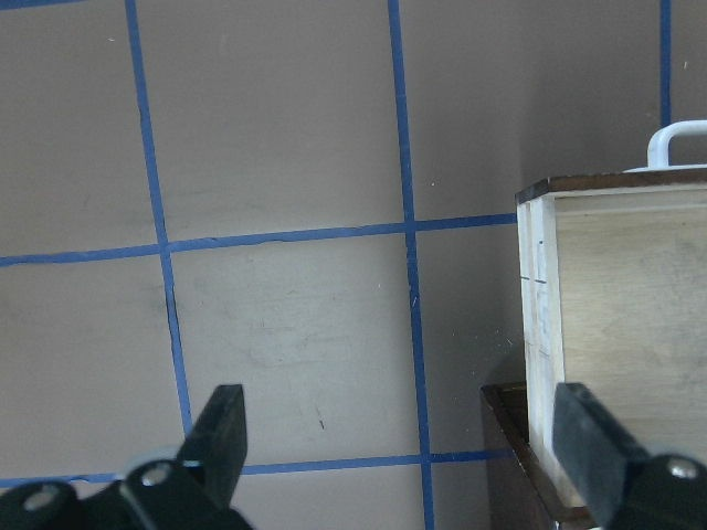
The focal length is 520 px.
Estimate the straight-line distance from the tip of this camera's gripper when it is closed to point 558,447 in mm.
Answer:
47

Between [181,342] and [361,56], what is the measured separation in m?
0.325

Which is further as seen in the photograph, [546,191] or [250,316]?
[250,316]

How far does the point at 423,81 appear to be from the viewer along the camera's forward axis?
0.473 m

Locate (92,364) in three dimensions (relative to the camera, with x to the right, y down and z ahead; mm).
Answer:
(-272, 102, 519)

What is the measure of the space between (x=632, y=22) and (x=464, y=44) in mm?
151

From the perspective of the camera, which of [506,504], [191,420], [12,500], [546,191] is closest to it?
[12,500]

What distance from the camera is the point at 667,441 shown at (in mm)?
383

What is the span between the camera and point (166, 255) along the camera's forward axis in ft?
1.646

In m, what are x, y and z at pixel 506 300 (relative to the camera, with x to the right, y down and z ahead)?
(0.139, 0.036, 0.498)

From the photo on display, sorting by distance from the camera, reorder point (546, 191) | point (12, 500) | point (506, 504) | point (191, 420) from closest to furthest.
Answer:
point (12, 500) < point (546, 191) < point (506, 504) < point (191, 420)

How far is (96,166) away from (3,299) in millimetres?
167

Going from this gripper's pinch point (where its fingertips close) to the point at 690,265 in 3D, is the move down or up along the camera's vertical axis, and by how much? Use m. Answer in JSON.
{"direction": "up", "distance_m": 0.037}

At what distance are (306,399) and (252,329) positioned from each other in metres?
0.089

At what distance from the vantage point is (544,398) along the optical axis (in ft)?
1.162

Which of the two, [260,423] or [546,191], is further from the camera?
[260,423]

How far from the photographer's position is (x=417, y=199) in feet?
1.601

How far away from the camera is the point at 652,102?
47.0 cm

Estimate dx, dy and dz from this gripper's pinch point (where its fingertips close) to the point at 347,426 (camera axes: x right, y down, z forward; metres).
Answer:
(-0.027, 0.126, 0.361)

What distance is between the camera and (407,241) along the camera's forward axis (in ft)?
1.619

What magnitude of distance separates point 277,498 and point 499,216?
363 mm

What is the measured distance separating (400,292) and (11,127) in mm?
403

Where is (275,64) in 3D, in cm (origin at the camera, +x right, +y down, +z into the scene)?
(-8.0, -18.3, 47.5)

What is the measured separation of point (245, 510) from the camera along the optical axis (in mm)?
536

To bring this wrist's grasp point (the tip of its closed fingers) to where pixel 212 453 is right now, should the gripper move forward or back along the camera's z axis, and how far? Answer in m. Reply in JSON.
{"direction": "back", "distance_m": 0.044}

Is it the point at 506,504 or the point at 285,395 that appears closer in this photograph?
the point at 506,504

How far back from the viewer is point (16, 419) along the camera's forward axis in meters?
0.529
